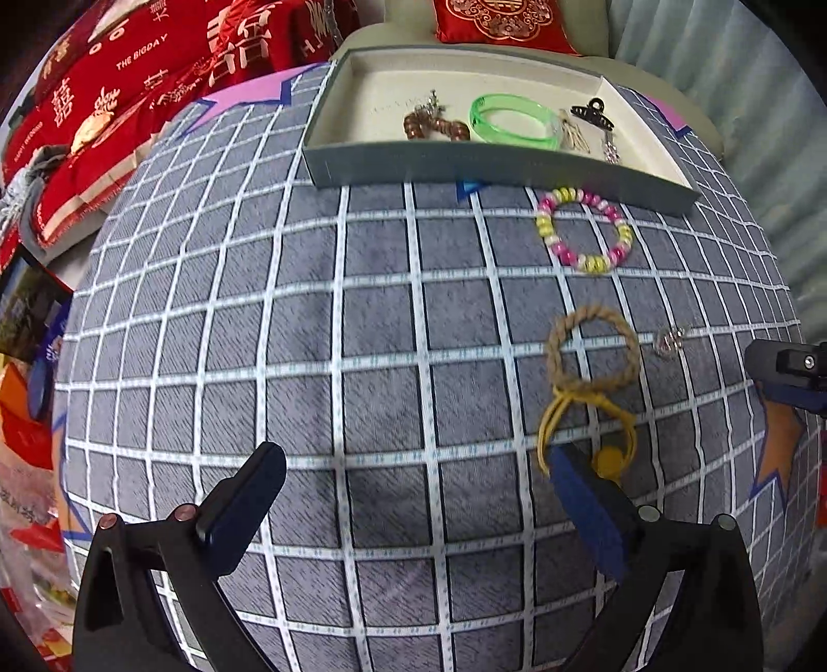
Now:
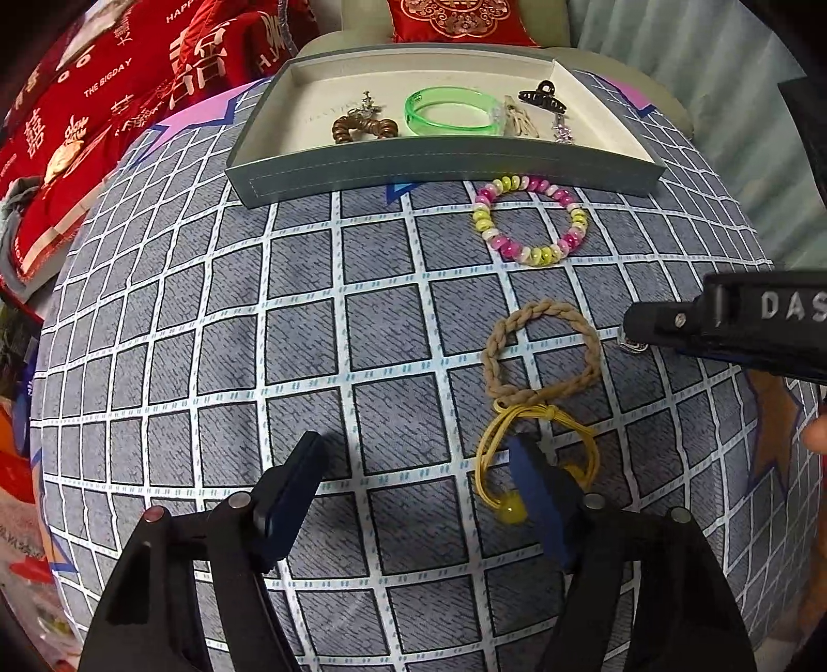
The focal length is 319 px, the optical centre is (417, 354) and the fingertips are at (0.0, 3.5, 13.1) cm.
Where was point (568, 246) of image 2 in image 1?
[616, 258]
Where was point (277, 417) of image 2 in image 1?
[352, 390]
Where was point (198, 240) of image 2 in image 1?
[264, 214]
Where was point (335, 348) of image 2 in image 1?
[413, 329]
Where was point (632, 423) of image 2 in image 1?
[661, 418]
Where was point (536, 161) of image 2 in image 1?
[592, 176]
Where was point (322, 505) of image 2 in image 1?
[394, 476]
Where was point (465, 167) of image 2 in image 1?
[529, 175]
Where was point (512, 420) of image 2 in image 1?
[568, 404]
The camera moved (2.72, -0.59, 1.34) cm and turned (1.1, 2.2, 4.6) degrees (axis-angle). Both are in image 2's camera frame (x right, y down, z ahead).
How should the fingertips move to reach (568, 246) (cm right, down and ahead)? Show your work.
In image 1: (616, 258)
Lens distortion: too large to triangulate
Depth ≈ 14.8 cm
Right of the camera ≈ 8.0 cm
Down from the camera ≈ -5.6 cm
From the fingertips = (right, down, depth) − fingertips = (8.0, -5.6, 14.8) − (0.0, 3.5, 13.1) = (8.0, -9.1, 1.7) cm
Between the fingers? no
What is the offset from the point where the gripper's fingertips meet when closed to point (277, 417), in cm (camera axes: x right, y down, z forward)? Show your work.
In image 1: (352, 390)
Lens distortion: too large to triangulate
Depth ≈ 12.5 cm
Right of the camera ≈ -6.0 cm
Down from the camera ≈ 2.7 cm
From the fingertips = (right, down, depth) − fingertips = (-6.0, 2.7, 12.5) − (0.0, 3.5, 13.1) = (-6.0, -0.8, -0.6) cm
Between the fingers? no
